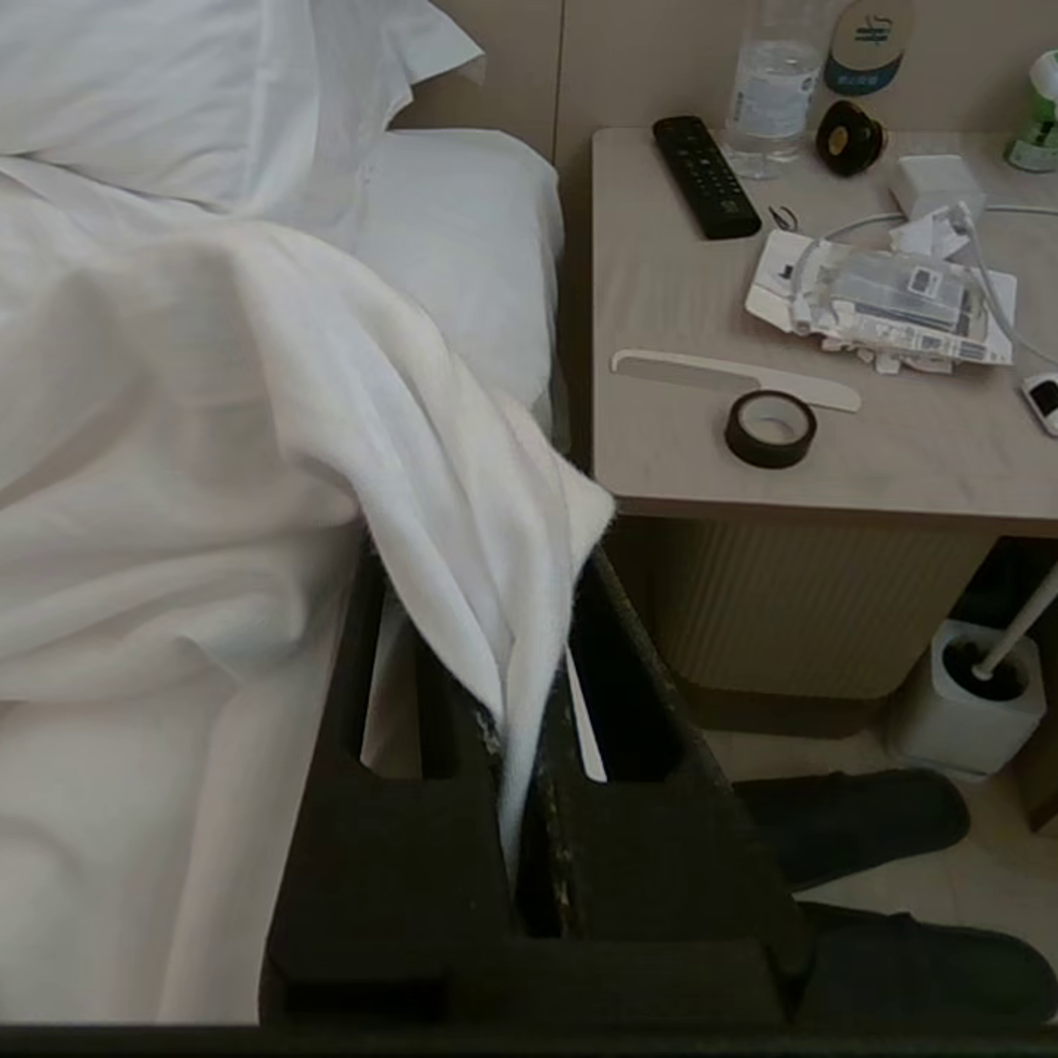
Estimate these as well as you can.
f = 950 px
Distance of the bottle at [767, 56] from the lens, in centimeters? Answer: approximately 78.1 cm
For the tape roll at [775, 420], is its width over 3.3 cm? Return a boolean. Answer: true
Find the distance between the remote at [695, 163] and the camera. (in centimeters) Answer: approximately 83.6 cm
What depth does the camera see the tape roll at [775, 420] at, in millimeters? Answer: approximately 641 mm
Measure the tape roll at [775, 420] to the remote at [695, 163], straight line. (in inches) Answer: approximately 12.5 in
